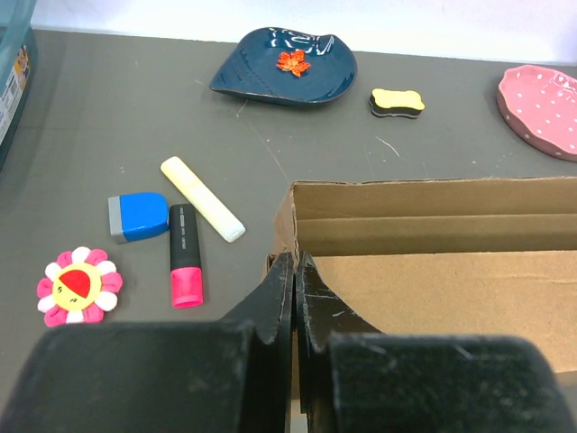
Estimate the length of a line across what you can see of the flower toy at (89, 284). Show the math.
Actual span ≈ 7.1 cm
Endpoints: (37, 289), (122, 281)
Span in pixels = √((122 - 37)² + (289 - 281)²) = 85 px
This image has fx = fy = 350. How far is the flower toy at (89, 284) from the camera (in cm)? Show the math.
Distance = focal length × actual span / span in pixels = 350 × 7.1 / 85 = 29.2 cm
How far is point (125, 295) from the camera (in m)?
0.32
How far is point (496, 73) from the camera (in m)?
0.59
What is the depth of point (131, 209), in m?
0.34
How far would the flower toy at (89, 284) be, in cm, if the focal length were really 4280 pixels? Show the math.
Distance = focal length × actual span / span in pixels = 4280 × 7.1 / 85 = 357.5 cm
